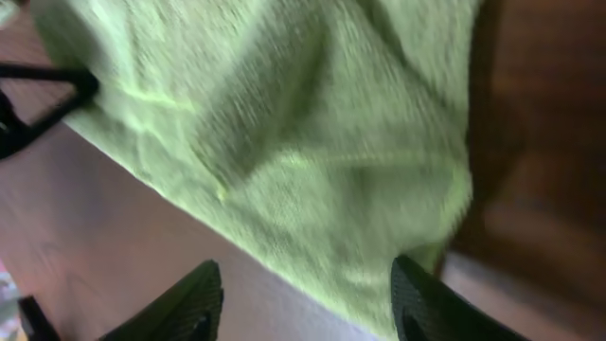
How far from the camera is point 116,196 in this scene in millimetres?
259

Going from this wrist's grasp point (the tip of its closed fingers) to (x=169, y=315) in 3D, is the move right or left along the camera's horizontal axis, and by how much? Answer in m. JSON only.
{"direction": "left", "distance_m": 0.028}

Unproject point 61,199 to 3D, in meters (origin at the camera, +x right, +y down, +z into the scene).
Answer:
(-0.282, 0.036, 0.359)

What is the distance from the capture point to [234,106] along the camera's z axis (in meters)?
0.100

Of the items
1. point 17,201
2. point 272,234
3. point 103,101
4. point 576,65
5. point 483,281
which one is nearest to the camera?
point 576,65

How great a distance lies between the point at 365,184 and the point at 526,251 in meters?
0.051

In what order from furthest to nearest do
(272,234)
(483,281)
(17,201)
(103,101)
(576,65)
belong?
(17,201)
(103,101)
(272,234)
(483,281)
(576,65)

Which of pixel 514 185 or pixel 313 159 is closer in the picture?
pixel 514 185

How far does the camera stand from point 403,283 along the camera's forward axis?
2.99 inches

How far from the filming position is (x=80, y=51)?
0.695ft

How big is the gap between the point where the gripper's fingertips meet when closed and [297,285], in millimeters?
49

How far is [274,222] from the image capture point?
138mm

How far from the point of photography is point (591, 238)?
0.079 m

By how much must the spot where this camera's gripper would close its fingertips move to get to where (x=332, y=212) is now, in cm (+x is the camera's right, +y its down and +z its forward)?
(1.3, -1.8, 2.3)

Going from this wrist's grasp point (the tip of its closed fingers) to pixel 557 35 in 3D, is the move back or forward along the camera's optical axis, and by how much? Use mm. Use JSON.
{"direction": "back", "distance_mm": 18}

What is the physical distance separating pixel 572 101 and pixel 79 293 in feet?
1.604

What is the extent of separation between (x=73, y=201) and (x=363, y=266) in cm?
34.7

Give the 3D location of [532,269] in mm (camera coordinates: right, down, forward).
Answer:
(67, 29, 88)

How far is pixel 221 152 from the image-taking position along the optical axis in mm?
102

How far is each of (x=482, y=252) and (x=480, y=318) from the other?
0.142 ft

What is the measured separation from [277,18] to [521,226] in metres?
0.096

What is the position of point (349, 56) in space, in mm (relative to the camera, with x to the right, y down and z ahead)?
(16, -36, 99)

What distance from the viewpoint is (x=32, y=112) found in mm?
375

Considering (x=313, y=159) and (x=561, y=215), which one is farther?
(x=313, y=159)

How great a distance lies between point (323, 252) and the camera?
0.126 m

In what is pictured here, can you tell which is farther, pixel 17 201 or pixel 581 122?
pixel 17 201

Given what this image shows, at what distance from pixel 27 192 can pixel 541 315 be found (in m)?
0.603
